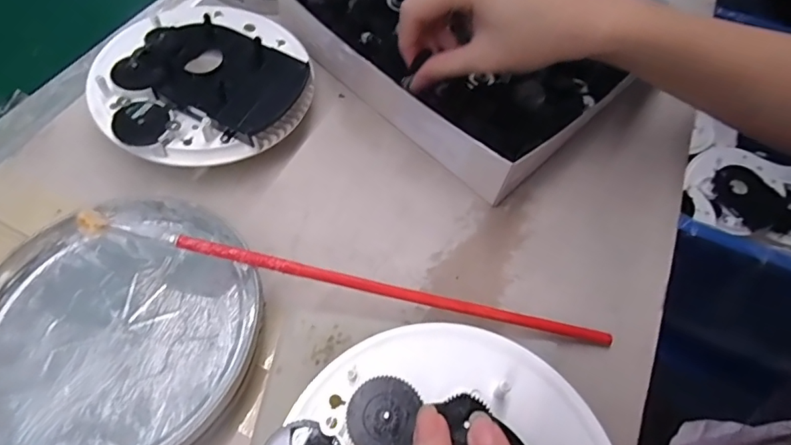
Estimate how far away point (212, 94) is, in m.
0.277
